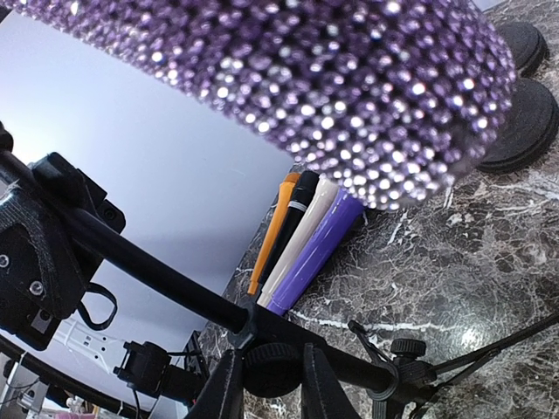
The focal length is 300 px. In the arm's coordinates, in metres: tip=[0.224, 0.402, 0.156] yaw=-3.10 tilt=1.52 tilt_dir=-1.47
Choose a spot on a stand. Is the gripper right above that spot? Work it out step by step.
Stand: pixel (278, 355)
Going straight down, the gripper lands at: (272, 361)
Offset right in the image ≈ 0.006 m
Offset up in the image ≈ -0.001 m
Image right, in the arm's axes = (cos(yaw), sin(yaw)) = (cos(-3.10), sin(-3.10)) = (-0.999, -0.042)
Image up, in the arm's axes = (-sin(yaw), cos(yaw)) = (0.042, -0.999)
Move = offset right · image right + offset up · image up = 0.006 · (-0.999, -0.042) + (-0.001) · (0.042, -0.999) = (-0.006, 0.001) m
Target = tip + move = (0.224, 0.402) + (-0.006, 0.001) = (0.218, 0.403) m
Length of the move = √((-0.006)² + 0.001²) = 0.006 m
Lined up (within 0.02 m)? 0.006 < 0.02, so yes
